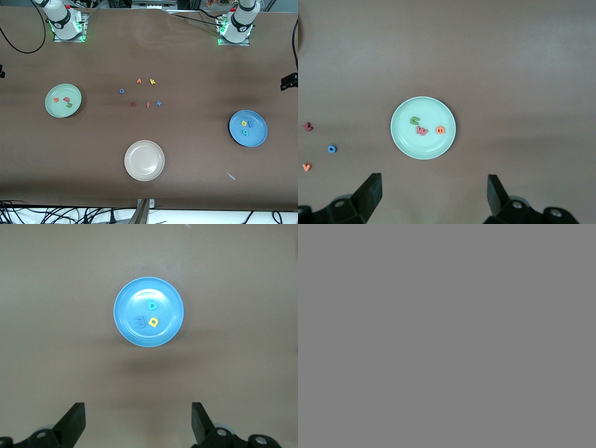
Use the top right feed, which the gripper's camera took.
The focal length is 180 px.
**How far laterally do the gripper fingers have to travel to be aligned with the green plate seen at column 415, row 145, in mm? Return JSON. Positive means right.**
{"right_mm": -91}

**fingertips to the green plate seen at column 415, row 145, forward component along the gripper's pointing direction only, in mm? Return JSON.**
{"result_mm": 406}

